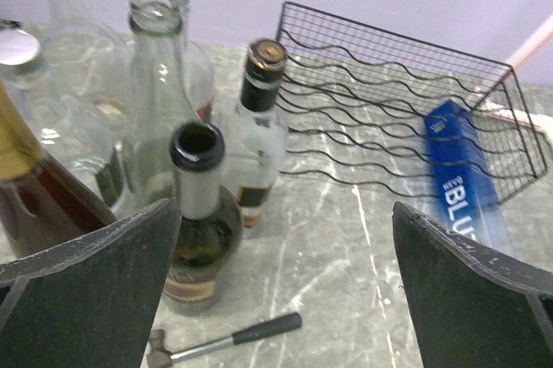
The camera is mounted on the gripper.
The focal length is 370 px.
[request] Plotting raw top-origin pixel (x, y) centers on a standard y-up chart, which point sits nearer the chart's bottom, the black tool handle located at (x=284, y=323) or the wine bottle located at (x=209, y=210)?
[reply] the wine bottle
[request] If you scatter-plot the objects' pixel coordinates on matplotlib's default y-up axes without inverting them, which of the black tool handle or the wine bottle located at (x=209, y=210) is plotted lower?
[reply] the wine bottle
